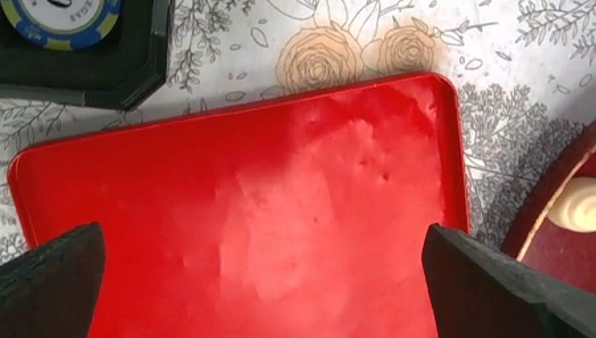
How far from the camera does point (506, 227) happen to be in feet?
0.970

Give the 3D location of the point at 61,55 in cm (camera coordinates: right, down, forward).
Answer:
(-8.0, -3.9, 18.9)

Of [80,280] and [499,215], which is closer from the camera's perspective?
[80,280]

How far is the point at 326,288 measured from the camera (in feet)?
0.934

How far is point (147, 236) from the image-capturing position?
0.856ft

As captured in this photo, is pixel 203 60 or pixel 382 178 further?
pixel 382 178

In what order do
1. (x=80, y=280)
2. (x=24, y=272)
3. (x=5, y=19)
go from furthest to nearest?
(x=5, y=19) > (x=80, y=280) > (x=24, y=272)

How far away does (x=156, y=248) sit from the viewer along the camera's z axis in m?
0.263

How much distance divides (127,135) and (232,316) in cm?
10.2

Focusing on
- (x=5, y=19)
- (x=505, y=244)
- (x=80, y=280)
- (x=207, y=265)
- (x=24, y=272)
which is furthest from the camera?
(x=505, y=244)

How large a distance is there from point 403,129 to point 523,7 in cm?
7.9

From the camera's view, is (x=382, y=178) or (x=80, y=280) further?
(x=382, y=178)

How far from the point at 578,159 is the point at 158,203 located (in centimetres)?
19.4

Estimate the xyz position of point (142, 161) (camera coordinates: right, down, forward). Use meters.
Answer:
(-0.070, -0.003, 0.252)

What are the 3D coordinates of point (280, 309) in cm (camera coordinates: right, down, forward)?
(-0.9, 7.0, 28.3)

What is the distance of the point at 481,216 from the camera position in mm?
291

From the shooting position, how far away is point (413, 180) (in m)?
0.279

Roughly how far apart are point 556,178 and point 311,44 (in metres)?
0.132

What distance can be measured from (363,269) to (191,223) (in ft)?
0.291

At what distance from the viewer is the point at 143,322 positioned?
0.271 metres

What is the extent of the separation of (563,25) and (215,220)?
0.188m

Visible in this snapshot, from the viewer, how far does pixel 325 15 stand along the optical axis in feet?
0.825

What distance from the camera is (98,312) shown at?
0.266 metres
